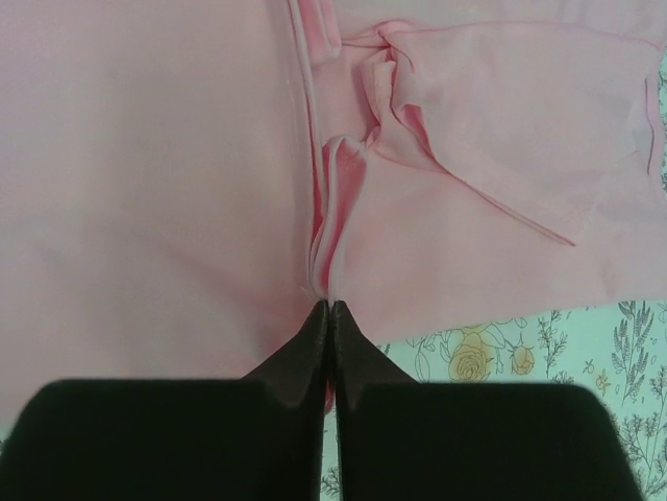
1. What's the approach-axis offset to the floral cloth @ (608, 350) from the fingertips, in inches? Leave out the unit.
1.8
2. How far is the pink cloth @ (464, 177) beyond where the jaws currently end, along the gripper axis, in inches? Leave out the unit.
3.8
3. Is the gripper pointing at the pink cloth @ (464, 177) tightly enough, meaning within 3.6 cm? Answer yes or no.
No
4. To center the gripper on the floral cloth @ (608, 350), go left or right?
right
